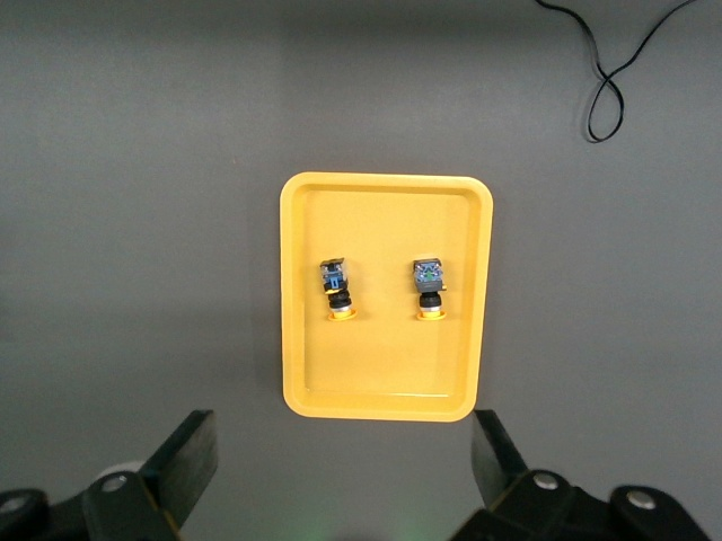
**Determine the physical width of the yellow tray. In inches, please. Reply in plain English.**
Around 10.3in across.

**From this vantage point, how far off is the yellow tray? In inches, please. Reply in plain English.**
Approximately 24.3in.

